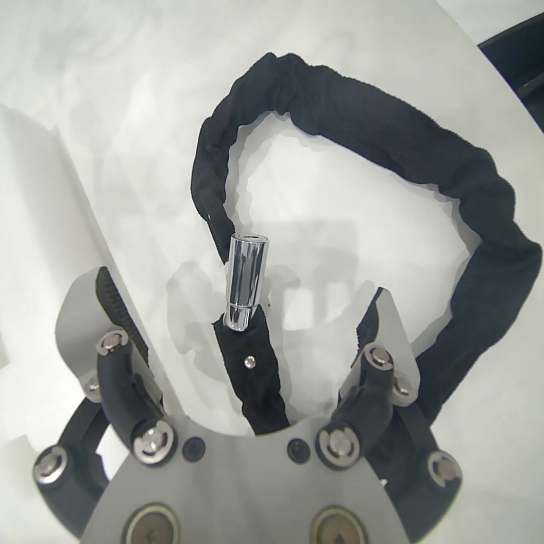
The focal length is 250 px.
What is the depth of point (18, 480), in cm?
15.5
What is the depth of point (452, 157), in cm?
11.3
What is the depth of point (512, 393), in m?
0.119
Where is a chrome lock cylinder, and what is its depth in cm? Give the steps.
Location: (246, 264)
Edges: (227, 280), (261, 285)
Size in the image = √((261 − 227)² + (285 − 280)²) = 34 px
Actual size ≈ 1.7 cm
Distance from the camera = focal length × actual size ÷ size in the image = 250 × 1.7 ÷ 34 = 12.5 cm
